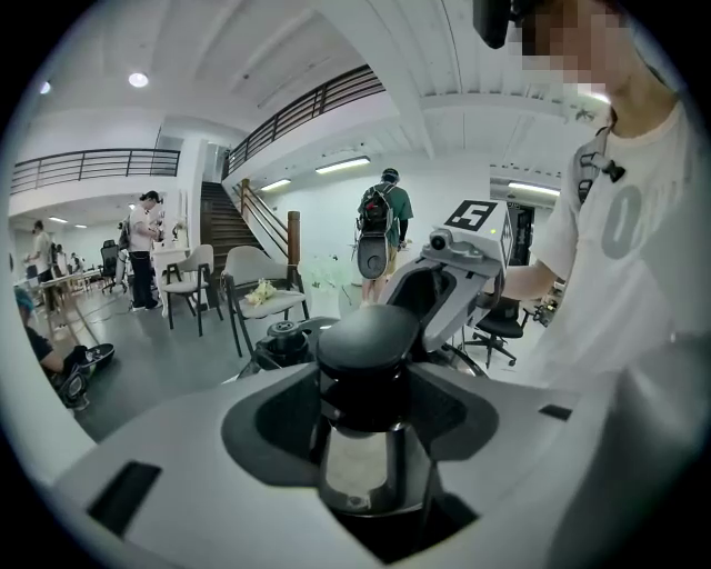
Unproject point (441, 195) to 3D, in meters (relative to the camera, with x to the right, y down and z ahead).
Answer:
(1.409, -1.529, 2.548)

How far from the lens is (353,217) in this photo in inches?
135.15

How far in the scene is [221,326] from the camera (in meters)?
1.370

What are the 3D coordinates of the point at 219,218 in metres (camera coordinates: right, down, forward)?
(-3.102, -1.435, 2.936)

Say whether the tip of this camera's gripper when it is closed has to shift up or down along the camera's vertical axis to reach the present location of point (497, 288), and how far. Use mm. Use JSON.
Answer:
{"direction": "up", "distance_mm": 48}

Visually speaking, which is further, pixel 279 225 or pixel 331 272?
pixel 279 225

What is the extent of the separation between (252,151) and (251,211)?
5.429 ft

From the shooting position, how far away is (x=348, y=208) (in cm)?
345.3

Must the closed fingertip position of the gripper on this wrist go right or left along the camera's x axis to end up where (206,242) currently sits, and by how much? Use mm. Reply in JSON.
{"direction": "left", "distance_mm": 1803}

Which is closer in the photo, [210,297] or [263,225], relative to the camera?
[210,297]

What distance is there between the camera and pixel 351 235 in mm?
3539

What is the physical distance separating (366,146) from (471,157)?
6.138 feet

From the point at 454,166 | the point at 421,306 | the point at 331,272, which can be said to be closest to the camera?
the point at 421,306

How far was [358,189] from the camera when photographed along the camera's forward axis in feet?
10.671

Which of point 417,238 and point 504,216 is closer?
point 504,216

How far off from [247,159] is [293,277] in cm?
439.4

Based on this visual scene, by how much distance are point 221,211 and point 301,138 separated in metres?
2.560

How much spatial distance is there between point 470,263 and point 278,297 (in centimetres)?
109.9

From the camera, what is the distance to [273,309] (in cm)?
88.9

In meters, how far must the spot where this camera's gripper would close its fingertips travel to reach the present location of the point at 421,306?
0.129

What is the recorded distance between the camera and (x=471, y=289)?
0.470ft

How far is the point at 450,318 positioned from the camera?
0.129 metres

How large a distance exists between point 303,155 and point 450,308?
374.0 centimetres

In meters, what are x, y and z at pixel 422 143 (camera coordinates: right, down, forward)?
(1.082, -2.413, 2.313)

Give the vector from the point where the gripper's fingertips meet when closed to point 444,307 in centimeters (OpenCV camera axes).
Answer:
(6.7, -3.2, 2.9)

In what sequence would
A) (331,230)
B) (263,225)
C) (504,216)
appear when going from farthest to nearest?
(331,230), (263,225), (504,216)

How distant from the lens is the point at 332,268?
0.369 metres
